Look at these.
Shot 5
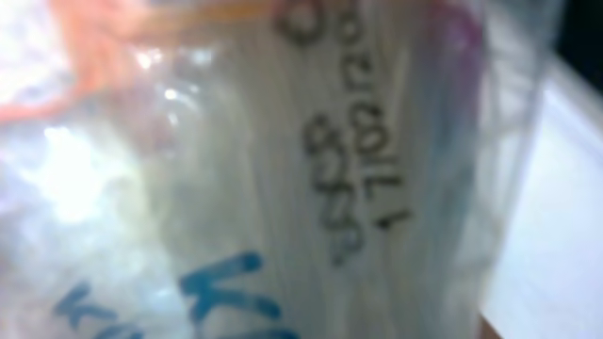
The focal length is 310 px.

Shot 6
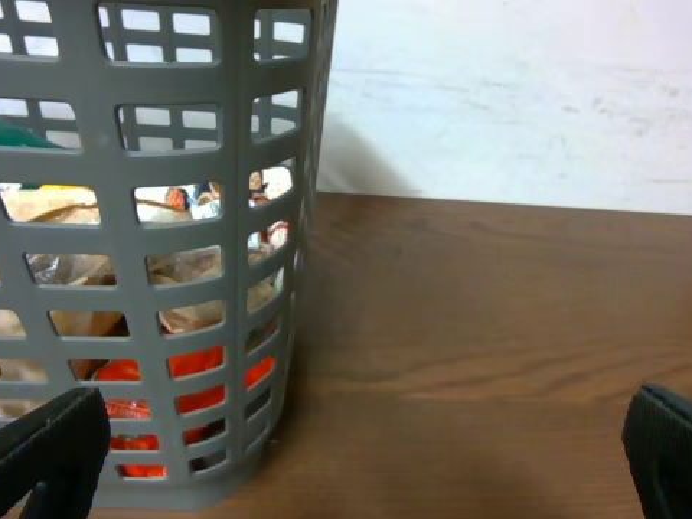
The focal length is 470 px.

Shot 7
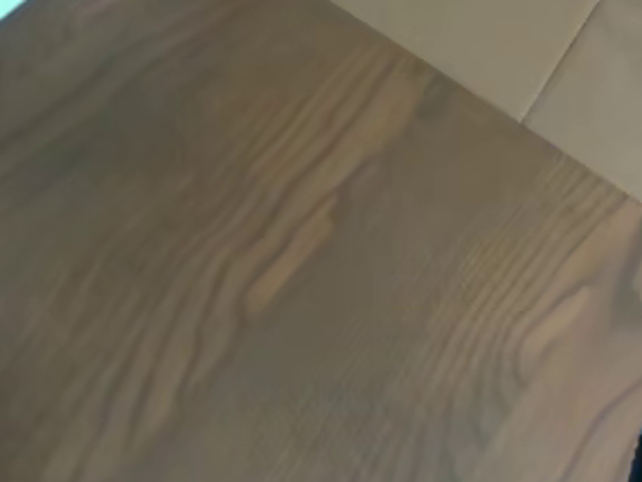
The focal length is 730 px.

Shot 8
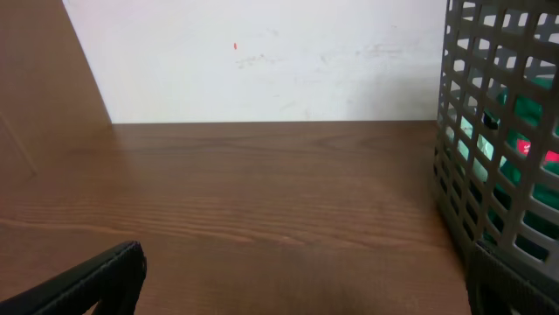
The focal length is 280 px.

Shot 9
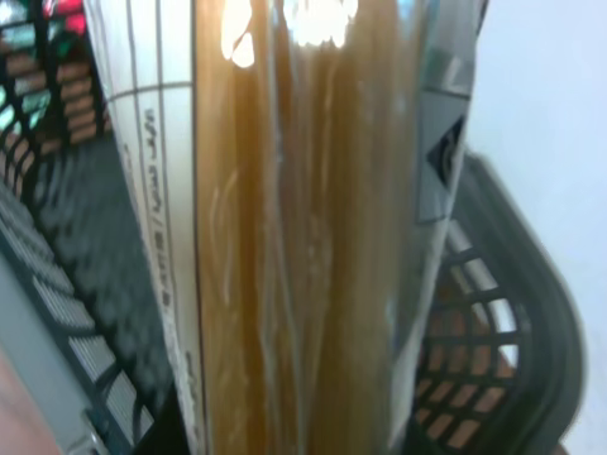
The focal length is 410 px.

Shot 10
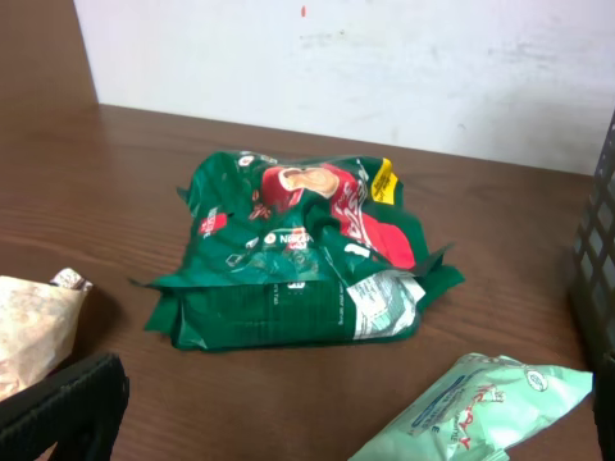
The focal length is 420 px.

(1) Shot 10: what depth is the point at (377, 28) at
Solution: 54.2 centimeters
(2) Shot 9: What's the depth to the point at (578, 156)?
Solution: 43.5 centimeters
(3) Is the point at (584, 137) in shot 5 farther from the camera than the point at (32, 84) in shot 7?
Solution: No
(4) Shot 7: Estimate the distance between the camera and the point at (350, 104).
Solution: 62.9 centimeters
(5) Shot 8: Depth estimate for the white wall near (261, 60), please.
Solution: 59.1 centimeters
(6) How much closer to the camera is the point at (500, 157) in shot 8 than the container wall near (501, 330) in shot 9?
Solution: 11.6 centimeters
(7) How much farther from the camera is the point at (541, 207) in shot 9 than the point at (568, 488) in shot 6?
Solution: 21.4 centimeters
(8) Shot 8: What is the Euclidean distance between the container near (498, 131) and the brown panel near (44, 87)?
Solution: 72.3 centimeters
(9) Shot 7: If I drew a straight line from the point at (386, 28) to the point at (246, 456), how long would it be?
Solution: 38.0 centimeters
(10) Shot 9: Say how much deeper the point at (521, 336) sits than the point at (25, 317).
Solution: 14.7 centimeters
